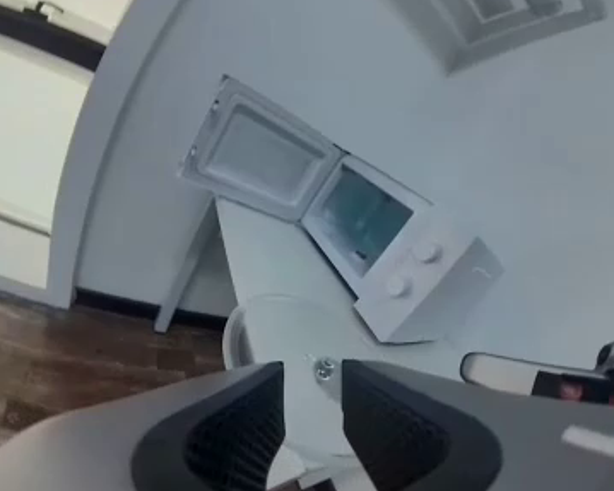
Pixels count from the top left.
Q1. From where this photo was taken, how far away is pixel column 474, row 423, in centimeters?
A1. 4.9cm.

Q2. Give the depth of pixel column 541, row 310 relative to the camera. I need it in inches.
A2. 19.2in.

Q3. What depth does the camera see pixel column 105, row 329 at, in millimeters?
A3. 818mm.

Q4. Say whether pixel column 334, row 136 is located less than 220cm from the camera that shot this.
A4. Yes.

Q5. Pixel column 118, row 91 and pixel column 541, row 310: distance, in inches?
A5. 47.6in.

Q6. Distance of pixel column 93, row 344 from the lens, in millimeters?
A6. 741mm.

